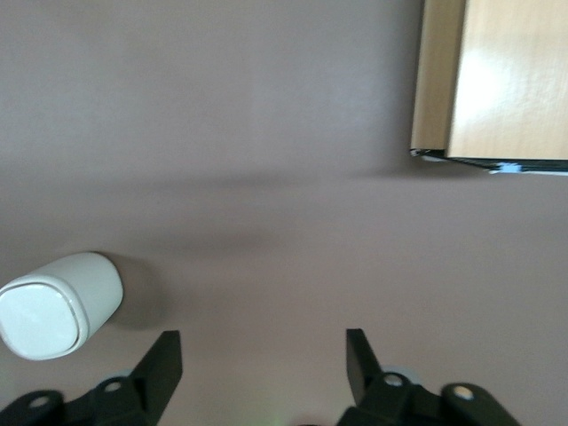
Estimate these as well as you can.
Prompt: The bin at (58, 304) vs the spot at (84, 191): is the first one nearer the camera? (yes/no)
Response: yes

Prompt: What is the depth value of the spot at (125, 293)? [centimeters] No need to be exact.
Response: I'd estimate 63 centimeters.

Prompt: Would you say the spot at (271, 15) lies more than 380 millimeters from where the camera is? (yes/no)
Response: yes

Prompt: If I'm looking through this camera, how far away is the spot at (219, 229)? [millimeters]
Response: Maybe 591 millimeters.

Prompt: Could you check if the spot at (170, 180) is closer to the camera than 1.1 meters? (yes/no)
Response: yes

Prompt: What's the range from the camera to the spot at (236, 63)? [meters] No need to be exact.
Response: That's 0.53 meters.

